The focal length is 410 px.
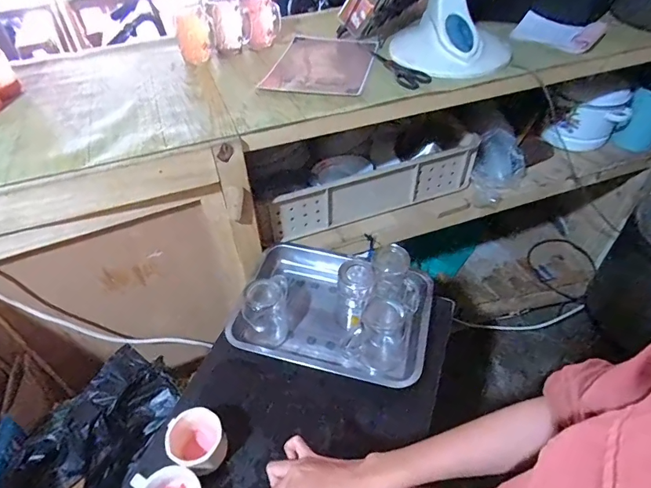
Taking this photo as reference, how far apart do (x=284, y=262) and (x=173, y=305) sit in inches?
11.49

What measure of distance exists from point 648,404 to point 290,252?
0.679 m

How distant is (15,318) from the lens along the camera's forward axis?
78.6cm

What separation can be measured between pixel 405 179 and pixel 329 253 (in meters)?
0.308

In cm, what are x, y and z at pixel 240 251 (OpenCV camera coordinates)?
(-18.4, 1.5, 87.7)

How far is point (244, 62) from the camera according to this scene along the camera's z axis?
97.8 centimetres

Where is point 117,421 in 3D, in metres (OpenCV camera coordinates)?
(-0.349, 0.296, 0.676)

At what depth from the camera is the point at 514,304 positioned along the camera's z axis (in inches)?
61.04

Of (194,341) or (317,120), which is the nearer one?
(317,120)

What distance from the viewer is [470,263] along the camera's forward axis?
5.363 feet

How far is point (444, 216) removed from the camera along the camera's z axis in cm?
109.1

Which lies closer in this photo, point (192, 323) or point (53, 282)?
point (53, 282)

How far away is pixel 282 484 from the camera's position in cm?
43.5

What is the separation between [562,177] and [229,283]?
98.2 centimetres

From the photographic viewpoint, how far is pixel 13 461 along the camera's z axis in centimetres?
67.4

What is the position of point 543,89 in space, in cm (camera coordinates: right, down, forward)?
(48.1, -34.3, 94.2)

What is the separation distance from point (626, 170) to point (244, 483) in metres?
1.462

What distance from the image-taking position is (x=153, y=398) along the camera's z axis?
2.374 ft

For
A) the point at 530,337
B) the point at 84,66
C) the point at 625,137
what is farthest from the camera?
the point at 530,337

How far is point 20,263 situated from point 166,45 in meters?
0.629

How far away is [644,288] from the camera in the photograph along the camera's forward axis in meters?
1.052

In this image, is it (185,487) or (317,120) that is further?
(317,120)

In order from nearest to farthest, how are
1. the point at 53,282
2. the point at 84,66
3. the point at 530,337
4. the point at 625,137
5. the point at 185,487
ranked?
the point at 185,487 → the point at 53,282 → the point at 84,66 → the point at 625,137 → the point at 530,337
